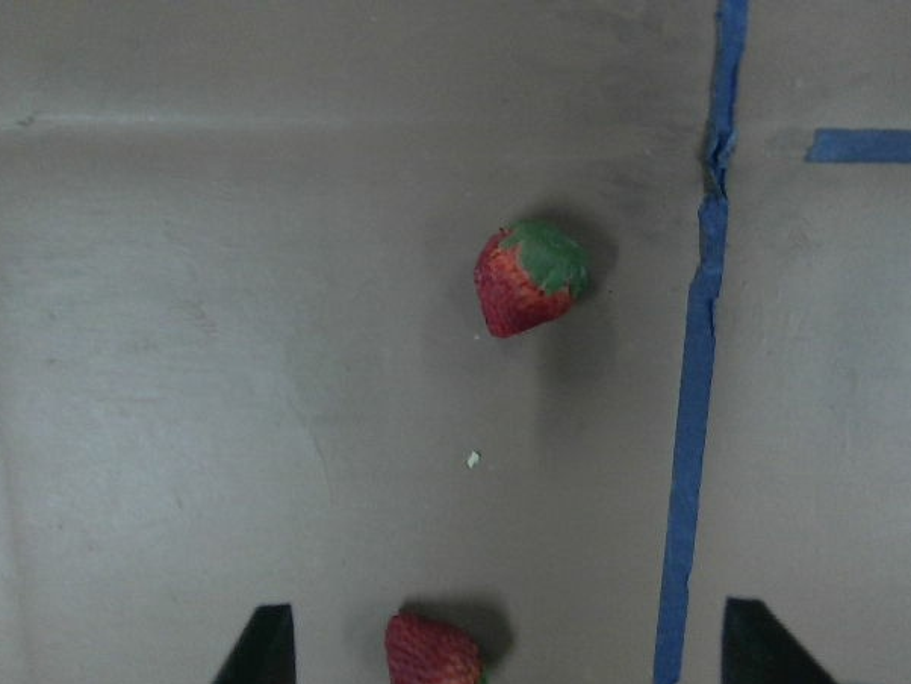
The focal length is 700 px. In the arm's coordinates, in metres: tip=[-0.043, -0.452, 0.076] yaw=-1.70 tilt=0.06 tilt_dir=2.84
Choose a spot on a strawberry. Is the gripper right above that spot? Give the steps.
Strawberry: at (531, 268)
Going straight down, the gripper lands at: (491, 494)
Offset right in the picture ≈ 0.011 m
Offset up in the picture ≈ 0.078 m
Picture right, in the arm's axes = (cos(yaw), sin(yaw)) = (cos(-1.70), sin(-1.70)) = (-0.129, -0.992)
Picture up, in the arm's axes = (-sin(yaw), cos(yaw)) = (0.992, -0.129)
Move = offset right × picture right + offset up × picture up = 0.011 × (-0.129, -0.992) + 0.078 × (0.992, -0.129) = (0.076, -0.021) m
Goal = tip + move = (-0.043, -0.452) + (0.076, -0.021) = (0.033, -0.473) m
Distance to move = √(0.076² + (-0.021)²) = 0.079 m
Lined up (within 0.02 m)? 0.079 ≥ 0.02, so no
